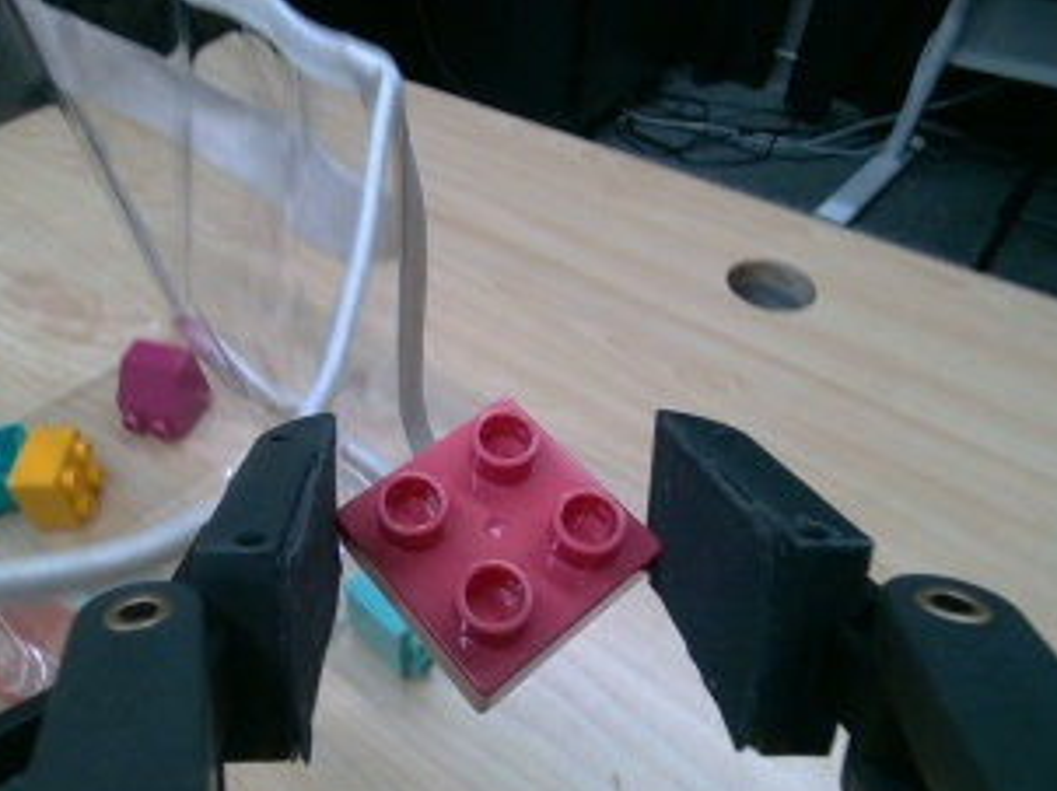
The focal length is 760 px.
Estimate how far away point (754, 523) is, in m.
0.07
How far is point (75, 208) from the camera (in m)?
0.50
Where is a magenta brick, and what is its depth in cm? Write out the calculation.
Location: (498, 547)
Opposite edges: (420, 454), (573, 632)
Span in the image = √((573 − 420)² + (632 − 454)²) = 235 px
Actual span ≈ 3.0 cm
Distance from the camera = focal length × actual span ÷ span in the image = 760 × 3.0 ÷ 235 = 9.7 cm
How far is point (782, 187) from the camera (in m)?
1.73
